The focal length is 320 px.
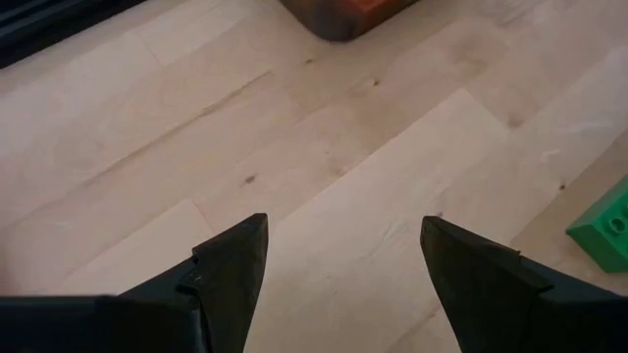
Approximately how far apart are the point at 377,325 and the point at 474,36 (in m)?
0.227

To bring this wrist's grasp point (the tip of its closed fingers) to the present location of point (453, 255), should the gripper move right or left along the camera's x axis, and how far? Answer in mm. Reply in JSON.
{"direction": "right", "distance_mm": 27}

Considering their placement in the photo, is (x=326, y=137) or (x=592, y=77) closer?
(x=326, y=137)

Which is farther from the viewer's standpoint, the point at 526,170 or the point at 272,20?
the point at 272,20

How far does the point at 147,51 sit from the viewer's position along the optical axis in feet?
0.778

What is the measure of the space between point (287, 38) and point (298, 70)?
1.22 inches

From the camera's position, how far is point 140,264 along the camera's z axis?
18.4 centimetres

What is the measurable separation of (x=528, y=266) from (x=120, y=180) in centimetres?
21.8

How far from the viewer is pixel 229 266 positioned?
73mm

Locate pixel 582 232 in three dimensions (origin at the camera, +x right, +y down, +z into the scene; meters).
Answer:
(0.158, 0.031, 0.187)

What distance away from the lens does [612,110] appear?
228 mm

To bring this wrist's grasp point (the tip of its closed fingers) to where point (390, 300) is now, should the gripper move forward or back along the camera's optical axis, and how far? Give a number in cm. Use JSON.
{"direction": "forward", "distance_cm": 7.0}

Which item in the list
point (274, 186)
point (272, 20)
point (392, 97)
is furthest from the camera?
point (272, 20)

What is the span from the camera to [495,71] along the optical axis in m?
0.238

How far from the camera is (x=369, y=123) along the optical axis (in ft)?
0.722

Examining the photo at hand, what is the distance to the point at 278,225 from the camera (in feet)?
0.636

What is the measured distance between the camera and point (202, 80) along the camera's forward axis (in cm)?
22.9

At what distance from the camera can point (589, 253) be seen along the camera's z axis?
19.0 cm

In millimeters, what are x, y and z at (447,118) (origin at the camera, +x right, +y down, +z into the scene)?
(92, -44, 223)

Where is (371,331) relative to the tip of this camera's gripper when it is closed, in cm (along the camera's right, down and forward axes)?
(2.0, 6.4, 6.4)

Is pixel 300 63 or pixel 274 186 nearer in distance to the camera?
pixel 274 186

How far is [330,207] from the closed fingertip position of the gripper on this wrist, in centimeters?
8.9

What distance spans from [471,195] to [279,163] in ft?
0.411

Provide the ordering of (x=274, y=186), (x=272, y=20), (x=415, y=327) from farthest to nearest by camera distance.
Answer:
(x=272, y=20)
(x=274, y=186)
(x=415, y=327)

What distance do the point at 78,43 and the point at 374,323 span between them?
286 mm

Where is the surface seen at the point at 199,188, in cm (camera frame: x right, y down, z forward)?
(-7.4, 0.5, 20.1)

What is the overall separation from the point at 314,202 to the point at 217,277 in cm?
13.4
